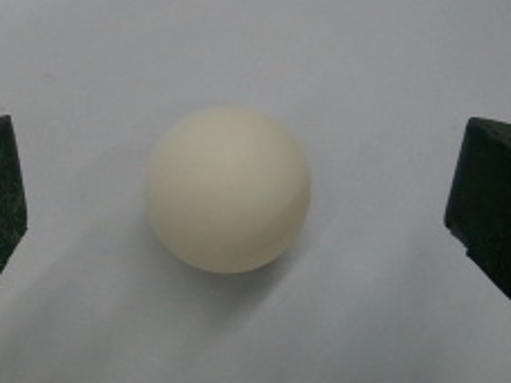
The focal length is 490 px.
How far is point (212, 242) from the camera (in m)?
0.105
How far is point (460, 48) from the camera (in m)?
0.168
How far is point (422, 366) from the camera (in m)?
0.124
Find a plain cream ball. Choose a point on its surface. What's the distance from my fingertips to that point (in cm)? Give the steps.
Where the fingertips would meet: at (226, 161), depth ≈ 10.8 cm
Plain cream ball: at (230, 188), depth ≈ 10.0 cm
Ahead = object depth − fingertip depth = 10.0 − 10.8 = -0.8 cm
Right of the fingertips ≈ 0.1 cm
Down from the fingertips ≈ 0.6 cm
Total distance = √(ahead² + right² + down²) = √((-0.8)² + 0.1² + 0.6²) = 1.0 cm
